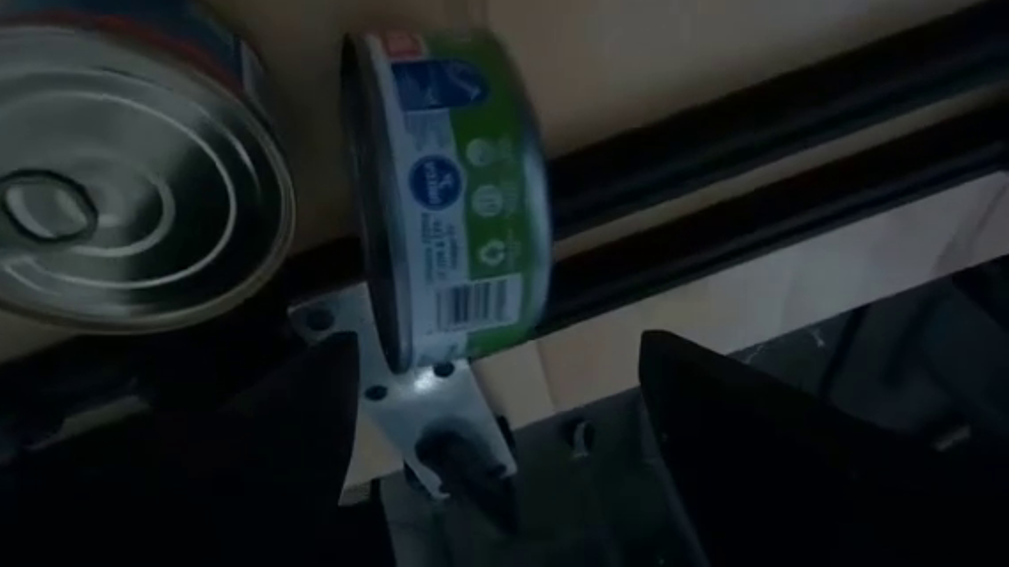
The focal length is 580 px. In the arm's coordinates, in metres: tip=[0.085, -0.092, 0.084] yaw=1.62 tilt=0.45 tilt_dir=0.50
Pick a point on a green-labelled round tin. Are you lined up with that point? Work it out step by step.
Green-labelled round tin: at (443, 195)
Spot straight below the gripper: (489, 304)
Error right in the picture ≈ -0.007 m
Error up in the picture ≈ 0.021 m
Picture right, in the arm's axes = (cos(yaw), sin(yaw)) = (cos(1.62), sin(1.62)) = (-0.049, 0.999)
Picture up, in the arm's axes = (-sin(yaw), cos(yaw)) = (-0.999, -0.049)
Move = error right · picture right + error up · picture up = -0.007 · (-0.049, 0.999) + 0.021 · (-0.999, -0.049) = (-0.021, -0.008) m
Goal = tip + move = (0.085, -0.092) + (-0.021, -0.008) = (0.064, -0.100) m
Distance to move = √((-0.021)² + (-0.008)²) = 0.022 m
Lined up (within 0.02 m)? 0.022 ≥ 0.02, so no
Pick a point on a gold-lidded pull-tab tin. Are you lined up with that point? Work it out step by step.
Gold-lidded pull-tab tin: at (78, 178)
Spot straight below the gripper: (489, 304)
Error right in the picture ≈ -0.080 m
Error up in the picture ≈ 0.017 m
Picture right, in the arm's axes = (cos(yaw), sin(yaw)) = (cos(1.62), sin(1.62)) = (-0.049, 0.999)
Picture up, in the arm's axes = (-sin(yaw), cos(yaw)) = (-0.999, -0.049)
Move = error right · picture right + error up · picture up = -0.080 · (-0.049, 0.999) + 0.017 · (-0.999, -0.049) = (-0.013, -0.081) m
Goal = tip + move = (0.085, -0.092) + (-0.013, -0.081) = (0.072, -0.173) m
Distance to move = √((-0.013)² + (-0.081)²) = 0.082 m
Lined up (within 0.02 m)? 0.082 ≥ 0.02, so no
